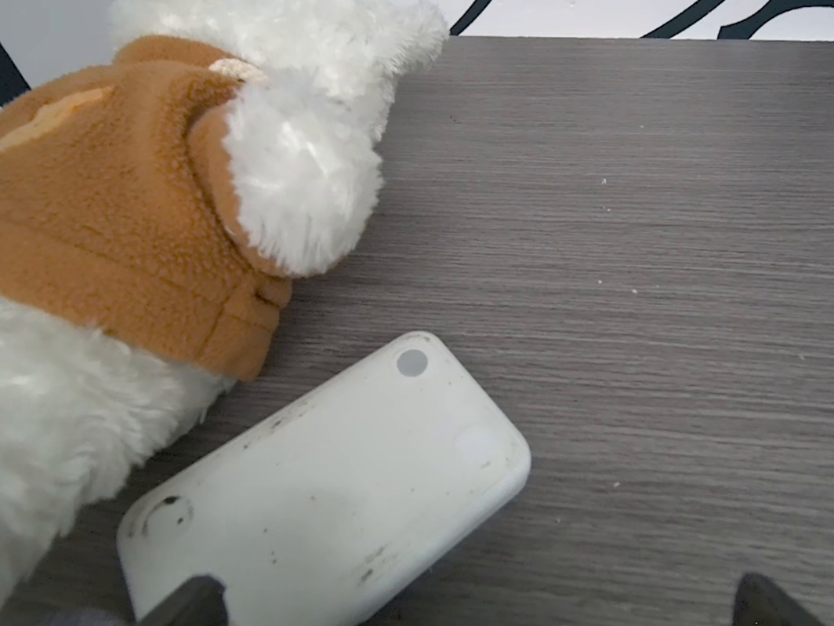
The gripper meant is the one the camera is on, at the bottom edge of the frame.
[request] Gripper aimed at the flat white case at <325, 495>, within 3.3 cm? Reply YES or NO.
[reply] NO
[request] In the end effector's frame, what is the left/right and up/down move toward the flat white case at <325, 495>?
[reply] left: 40 mm, down: 24 mm
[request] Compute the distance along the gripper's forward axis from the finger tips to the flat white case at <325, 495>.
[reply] 49 mm
